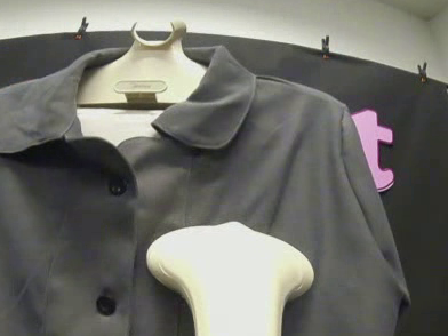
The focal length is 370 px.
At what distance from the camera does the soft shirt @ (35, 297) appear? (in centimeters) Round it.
24
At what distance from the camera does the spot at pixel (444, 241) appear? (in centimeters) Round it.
97
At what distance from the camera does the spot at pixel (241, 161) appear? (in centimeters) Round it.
31
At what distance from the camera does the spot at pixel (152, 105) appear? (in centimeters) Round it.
35
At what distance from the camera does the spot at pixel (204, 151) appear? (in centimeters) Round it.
31
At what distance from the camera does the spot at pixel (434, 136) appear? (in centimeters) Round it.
113
